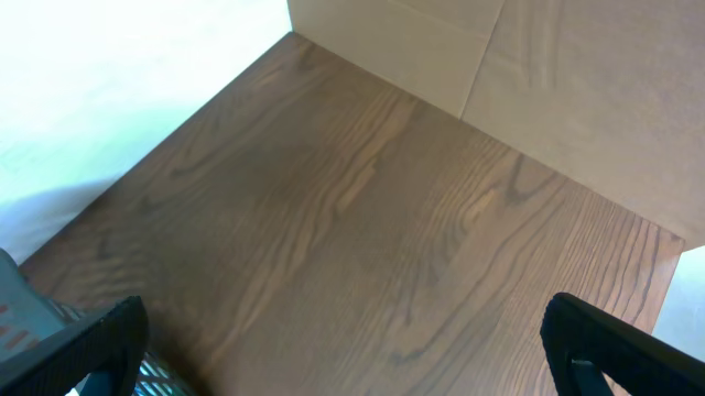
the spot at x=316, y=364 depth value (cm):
48.3
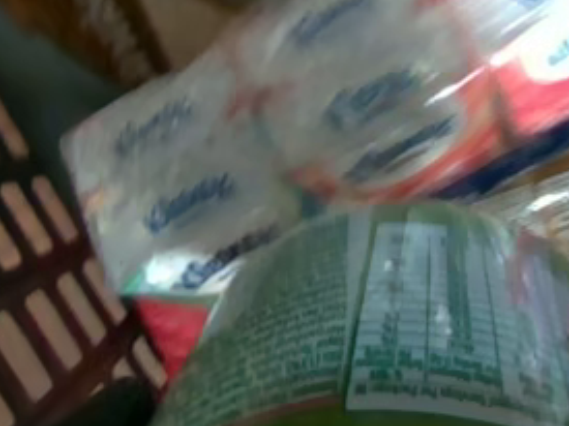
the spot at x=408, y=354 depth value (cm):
6.2
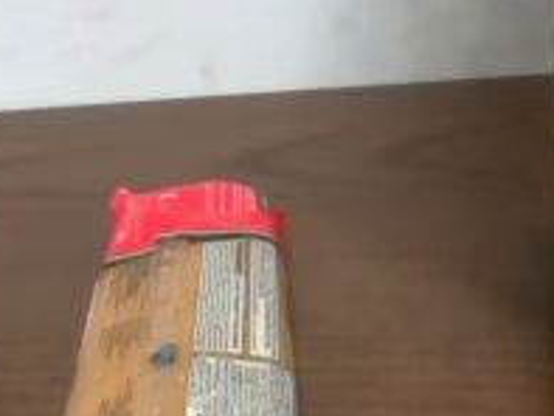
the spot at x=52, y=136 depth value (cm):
60.0
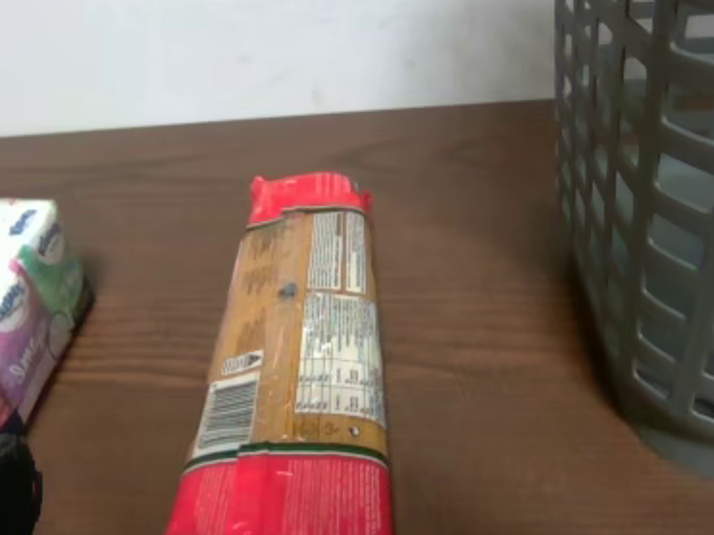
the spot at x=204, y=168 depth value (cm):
54.6
